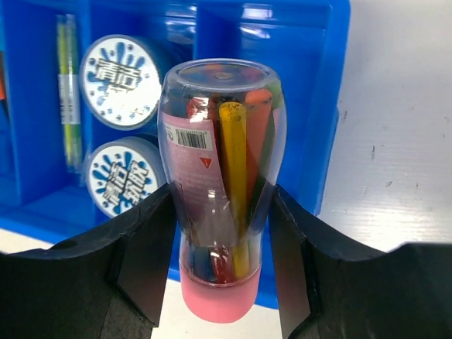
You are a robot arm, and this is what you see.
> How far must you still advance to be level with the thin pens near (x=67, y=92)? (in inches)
About 5.8 inches
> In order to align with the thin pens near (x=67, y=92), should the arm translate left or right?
Left
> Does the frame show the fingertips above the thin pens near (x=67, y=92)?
No
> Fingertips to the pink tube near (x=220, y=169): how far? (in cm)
About 4.2 centimeters
